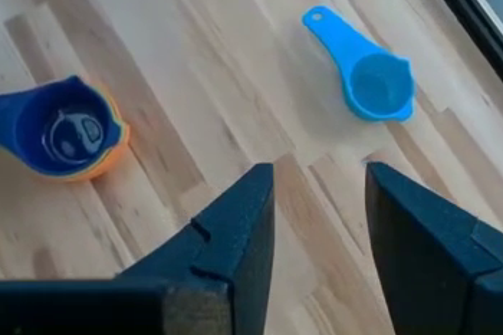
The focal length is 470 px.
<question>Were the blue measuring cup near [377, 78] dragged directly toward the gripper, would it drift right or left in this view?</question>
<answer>Left</answer>
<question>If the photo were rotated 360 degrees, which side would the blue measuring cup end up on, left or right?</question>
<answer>Right</answer>
